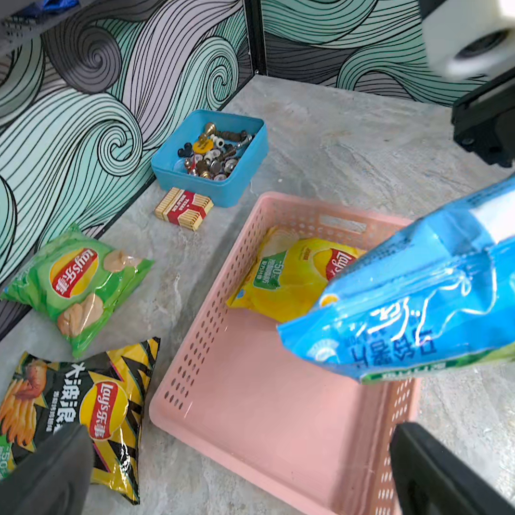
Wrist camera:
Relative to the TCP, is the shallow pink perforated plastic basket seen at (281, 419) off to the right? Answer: yep
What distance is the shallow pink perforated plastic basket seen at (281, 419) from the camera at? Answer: 0.402 m
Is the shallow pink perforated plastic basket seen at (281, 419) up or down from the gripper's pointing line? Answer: down
